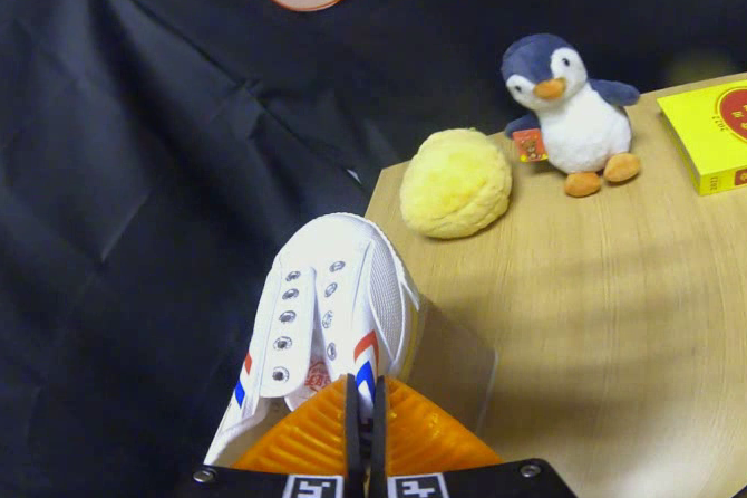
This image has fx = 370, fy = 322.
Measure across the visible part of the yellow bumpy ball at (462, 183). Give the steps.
True size: about 14.3 cm
Edges: (401, 183), (511, 183)
Size in pixels = 511 - 401 = 110 px
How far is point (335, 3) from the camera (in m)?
0.61
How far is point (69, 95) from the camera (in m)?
0.62
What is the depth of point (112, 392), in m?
0.58
